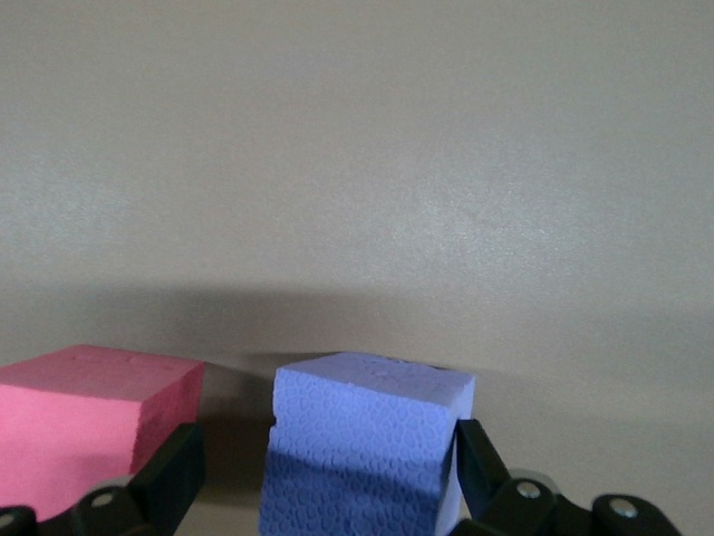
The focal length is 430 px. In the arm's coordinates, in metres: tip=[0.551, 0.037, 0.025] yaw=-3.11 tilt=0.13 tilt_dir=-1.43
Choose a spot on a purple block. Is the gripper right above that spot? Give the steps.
Purple block: pixel (360, 462)
Where the gripper would land: (331, 427)
Gap right in the picture ≈ 0.011 m
Gap up in the picture ≈ -0.001 m
Picture right, in the arm's axes = (cos(yaw), sin(yaw)) = (cos(-3.11), sin(-3.11)) = (-1.000, -0.032)
Picture up, in the arm's axes = (-sin(yaw), cos(yaw)) = (0.032, -1.000)
Move = gap right * picture right + gap up * picture up = 0.011 * (-1.000, -0.032) + (-0.001) * (0.032, -1.000) = (-0.011, 0.001) m
Target = tip + move = (0.551, 0.037) + (-0.011, 0.001) = (0.540, 0.038) m
Length of the move = sqrt((-0.011)^2 + 0.001^2) = 0.011 m
Lined up (within 0.02 m)? 0.011 < 0.02, so yes
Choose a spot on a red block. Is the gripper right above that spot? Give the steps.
Red block: pixel (87, 412)
Where the gripper would land: (331, 427)
Gap right in the picture ≈ -0.076 m
Gap up in the picture ≈ 0.014 m
Picture right, in the arm's axes = (cos(yaw), sin(yaw)) = (cos(-3.11), sin(-3.11)) = (-1.000, -0.032)
Picture up, in the arm's axes = (-sin(yaw), cos(yaw)) = (0.032, -1.000)
Move = gap right * picture right + gap up * picture up = -0.076 * (-1.000, -0.032) + 0.014 * (0.032, -1.000) = (0.076, -0.012) m
Target = tip + move = (0.551, 0.037) + (0.076, -0.012) = (0.627, 0.025) m
Length of the move = sqrt(0.076^2 + (-0.012)^2) = 0.077 m
Lined up (within 0.02 m)? 0.077 >= 0.02, so no
